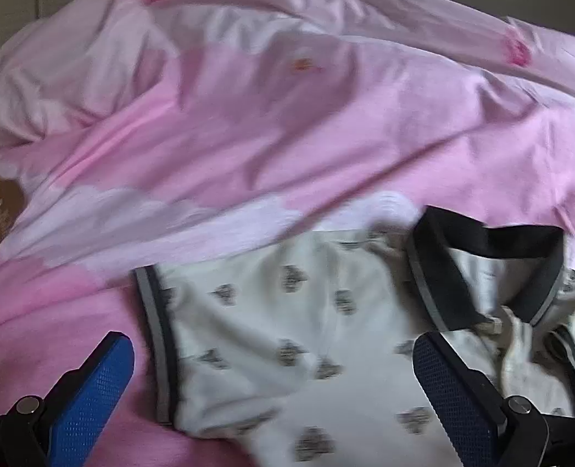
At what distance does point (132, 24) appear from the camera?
0.419m

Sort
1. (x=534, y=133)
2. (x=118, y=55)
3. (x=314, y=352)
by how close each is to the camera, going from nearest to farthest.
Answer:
1. (x=314, y=352)
2. (x=534, y=133)
3. (x=118, y=55)

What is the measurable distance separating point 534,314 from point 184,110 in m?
0.483

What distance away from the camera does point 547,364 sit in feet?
0.654

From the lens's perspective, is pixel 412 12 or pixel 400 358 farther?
pixel 412 12

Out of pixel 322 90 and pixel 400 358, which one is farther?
pixel 322 90

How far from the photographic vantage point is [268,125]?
394 millimetres

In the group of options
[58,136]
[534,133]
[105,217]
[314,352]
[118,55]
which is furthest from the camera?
[118,55]

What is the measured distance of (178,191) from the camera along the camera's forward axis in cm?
33.6

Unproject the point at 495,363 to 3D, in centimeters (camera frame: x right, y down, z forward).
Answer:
(15.7, 9.6, 20.6)

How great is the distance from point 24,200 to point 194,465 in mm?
344

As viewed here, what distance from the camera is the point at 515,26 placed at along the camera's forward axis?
37.7 cm

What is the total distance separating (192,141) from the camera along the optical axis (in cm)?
38.8

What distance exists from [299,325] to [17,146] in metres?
0.520

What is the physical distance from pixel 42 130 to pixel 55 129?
0.024m

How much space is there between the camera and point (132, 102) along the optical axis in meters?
0.395

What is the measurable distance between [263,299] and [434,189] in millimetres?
206

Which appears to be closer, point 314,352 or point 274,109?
point 314,352

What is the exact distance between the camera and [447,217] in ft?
0.895

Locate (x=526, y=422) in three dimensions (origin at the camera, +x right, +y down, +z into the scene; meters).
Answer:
(0.057, 0.043, 0.055)

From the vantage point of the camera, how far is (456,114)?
0.374 meters

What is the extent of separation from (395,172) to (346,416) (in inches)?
9.31

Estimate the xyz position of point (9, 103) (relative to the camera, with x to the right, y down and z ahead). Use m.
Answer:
(-0.431, -0.206, 0.365)
